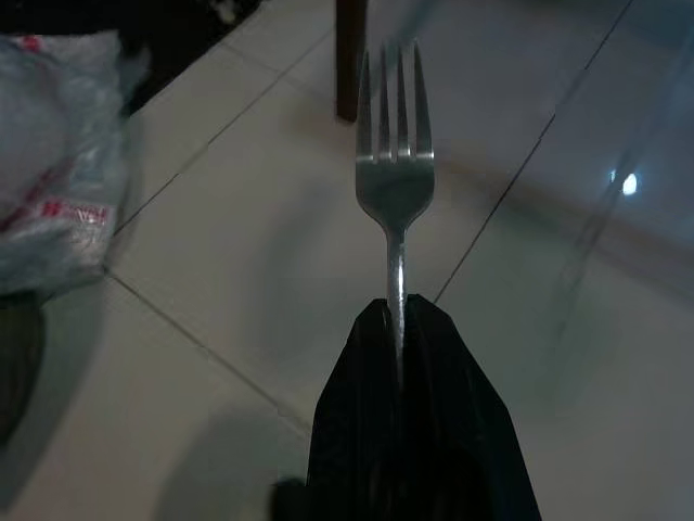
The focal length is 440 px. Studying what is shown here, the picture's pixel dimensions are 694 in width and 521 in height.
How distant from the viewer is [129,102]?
92.2 centimetres

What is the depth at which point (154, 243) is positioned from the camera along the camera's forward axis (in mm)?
826

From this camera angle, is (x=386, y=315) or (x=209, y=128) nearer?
(x=386, y=315)

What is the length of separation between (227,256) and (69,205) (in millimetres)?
275

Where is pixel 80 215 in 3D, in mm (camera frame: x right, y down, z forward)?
(-457, -70, 762)

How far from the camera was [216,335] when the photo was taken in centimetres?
77.1

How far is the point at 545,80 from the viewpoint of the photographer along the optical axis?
3.397 ft

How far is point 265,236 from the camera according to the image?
84.5 cm

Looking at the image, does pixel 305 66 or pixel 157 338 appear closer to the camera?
pixel 157 338

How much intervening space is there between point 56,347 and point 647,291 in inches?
41.94

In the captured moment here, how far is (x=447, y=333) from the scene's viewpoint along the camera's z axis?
0.083 meters

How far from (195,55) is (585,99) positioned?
2.916 feet

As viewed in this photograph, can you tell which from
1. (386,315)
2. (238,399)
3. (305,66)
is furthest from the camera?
(305,66)

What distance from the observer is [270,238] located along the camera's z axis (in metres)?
0.844

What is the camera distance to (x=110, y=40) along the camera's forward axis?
95.6 cm

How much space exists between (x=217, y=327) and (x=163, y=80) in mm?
566

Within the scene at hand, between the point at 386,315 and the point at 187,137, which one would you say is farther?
the point at 187,137

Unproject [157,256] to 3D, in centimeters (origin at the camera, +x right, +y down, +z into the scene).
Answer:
(-34.8, 0.1, 81.8)

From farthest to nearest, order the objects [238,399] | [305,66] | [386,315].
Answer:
[305,66] > [238,399] > [386,315]

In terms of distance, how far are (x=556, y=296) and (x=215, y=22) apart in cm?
95.3

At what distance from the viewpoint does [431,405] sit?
0.071m

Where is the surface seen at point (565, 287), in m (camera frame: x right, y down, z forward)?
(0.408, 0.057, 0.826)

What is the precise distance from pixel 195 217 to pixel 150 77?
1.195 ft
